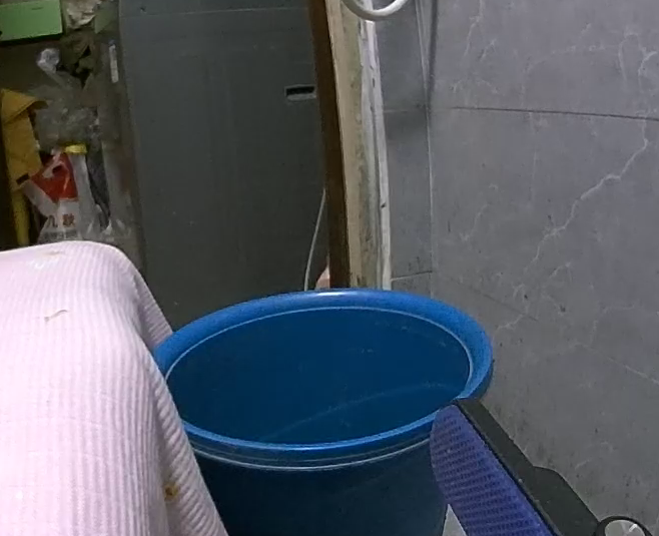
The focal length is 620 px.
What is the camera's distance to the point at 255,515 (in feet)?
1.250

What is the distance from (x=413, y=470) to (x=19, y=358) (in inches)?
9.85

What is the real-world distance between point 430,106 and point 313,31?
10.28 inches

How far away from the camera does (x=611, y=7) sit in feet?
2.067

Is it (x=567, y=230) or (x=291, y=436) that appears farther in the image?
(x=567, y=230)

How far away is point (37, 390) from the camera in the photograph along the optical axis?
0.244 metres

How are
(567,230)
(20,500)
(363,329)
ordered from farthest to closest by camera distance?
1. (567,230)
2. (363,329)
3. (20,500)

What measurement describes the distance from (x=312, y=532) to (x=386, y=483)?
5.9cm

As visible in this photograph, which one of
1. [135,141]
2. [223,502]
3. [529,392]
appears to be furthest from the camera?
[135,141]

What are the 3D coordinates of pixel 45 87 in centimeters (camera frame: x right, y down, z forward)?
(-86.1, -56.1, 169.8)

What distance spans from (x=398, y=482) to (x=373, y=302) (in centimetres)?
22.7

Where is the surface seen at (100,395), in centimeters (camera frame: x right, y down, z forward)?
(-9.9, 5.8, 25.5)

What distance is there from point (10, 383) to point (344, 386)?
0.394m

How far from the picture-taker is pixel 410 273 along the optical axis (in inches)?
44.73

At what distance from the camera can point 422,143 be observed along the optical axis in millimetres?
1075

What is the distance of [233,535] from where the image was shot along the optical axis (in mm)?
397

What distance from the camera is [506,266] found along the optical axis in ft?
3.066

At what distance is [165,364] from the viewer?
1.585 ft

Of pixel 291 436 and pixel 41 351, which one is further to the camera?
pixel 291 436

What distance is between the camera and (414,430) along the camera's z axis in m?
0.362

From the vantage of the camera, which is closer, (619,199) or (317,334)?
(317,334)

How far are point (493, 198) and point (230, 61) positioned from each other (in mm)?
677

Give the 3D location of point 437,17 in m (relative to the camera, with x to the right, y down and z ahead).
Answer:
(0.197, -0.407, 0.966)
